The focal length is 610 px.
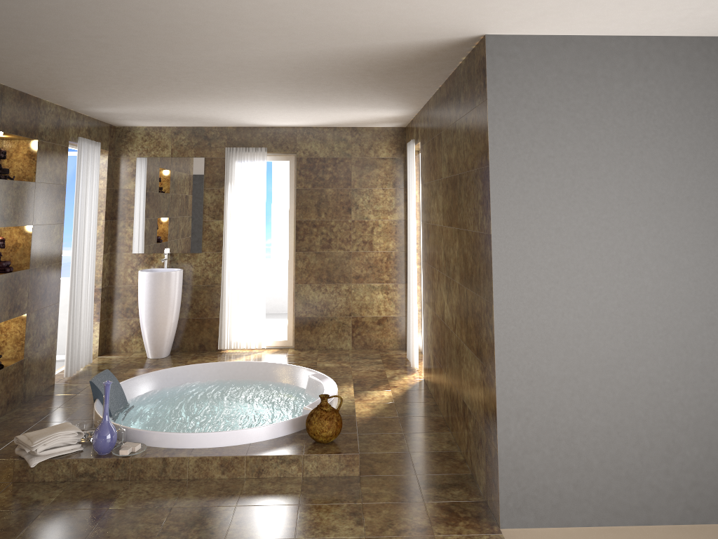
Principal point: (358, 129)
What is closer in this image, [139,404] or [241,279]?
[139,404]

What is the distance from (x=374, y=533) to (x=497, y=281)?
1.35m

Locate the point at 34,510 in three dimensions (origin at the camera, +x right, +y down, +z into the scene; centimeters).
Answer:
(-170, 199, 317)

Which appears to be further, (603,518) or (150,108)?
(150,108)

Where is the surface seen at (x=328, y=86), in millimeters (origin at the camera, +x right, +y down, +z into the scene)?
(-237, -336, 4709)

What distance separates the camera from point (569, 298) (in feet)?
10.3

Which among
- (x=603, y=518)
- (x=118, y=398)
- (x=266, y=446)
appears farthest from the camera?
(x=118, y=398)

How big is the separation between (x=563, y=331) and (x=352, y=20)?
192 cm

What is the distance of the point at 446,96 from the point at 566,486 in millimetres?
2500

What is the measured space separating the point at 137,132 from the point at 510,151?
503cm

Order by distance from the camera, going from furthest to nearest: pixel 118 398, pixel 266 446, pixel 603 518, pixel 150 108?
pixel 150 108, pixel 118 398, pixel 266 446, pixel 603 518

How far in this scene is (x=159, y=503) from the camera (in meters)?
3.24

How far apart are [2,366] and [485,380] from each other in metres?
3.69

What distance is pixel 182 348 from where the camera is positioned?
6681mm

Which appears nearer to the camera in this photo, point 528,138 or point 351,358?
point 528,138

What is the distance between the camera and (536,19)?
3035mm

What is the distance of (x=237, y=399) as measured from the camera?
4.74 metres

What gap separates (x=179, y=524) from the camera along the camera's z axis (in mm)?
3025

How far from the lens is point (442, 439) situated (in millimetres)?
4123

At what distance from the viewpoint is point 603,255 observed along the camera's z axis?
125 inches

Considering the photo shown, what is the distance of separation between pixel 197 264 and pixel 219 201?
747 mm

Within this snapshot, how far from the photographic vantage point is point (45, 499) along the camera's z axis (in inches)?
130

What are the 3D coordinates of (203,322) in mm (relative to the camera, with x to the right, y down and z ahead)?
(-1723, 2134, 6724)
